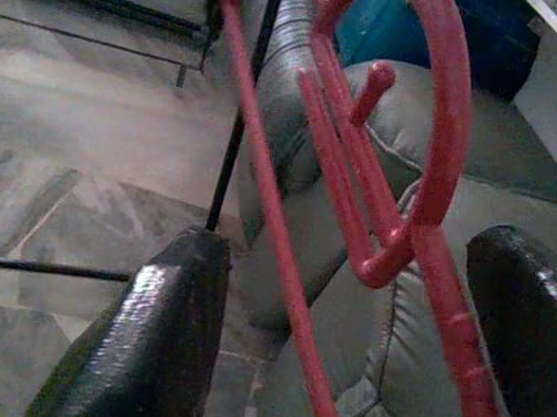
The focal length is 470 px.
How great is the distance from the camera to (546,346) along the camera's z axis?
0.067 meters

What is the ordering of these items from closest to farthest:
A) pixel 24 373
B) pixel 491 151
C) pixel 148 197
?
pixel 491 151 → pixel 24 373 → pixel 148 197

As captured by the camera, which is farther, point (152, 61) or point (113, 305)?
point (152, 61)

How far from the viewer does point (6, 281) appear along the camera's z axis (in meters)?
0.771

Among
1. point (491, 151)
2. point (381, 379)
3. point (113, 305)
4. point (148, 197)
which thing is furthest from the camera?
point (148, 197)

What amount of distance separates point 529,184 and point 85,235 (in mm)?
721

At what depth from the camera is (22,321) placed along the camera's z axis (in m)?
0.746

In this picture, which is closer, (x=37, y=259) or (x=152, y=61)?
(x=37, y=259)

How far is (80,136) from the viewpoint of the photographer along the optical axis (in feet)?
3.136

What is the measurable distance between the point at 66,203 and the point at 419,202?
0.881 meters

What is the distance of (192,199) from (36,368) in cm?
39.5

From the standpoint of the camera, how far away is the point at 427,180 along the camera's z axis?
3.51 inches

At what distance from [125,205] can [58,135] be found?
20.0 cm

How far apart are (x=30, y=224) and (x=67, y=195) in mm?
81

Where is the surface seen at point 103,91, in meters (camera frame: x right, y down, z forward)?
(-0.376, -0.253, 1.037)

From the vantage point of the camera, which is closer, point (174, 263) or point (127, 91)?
point (174, 263)

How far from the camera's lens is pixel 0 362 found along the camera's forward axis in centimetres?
70.5

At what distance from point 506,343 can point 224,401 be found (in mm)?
749

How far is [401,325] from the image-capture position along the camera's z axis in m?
0.327

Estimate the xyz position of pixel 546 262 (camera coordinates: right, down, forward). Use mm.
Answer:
(44, 9, 74)

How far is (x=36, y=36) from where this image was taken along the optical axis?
41.62 inches

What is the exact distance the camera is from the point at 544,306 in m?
0.068

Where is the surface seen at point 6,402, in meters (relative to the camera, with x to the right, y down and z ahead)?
(-0.378, 0.271, 0.678)
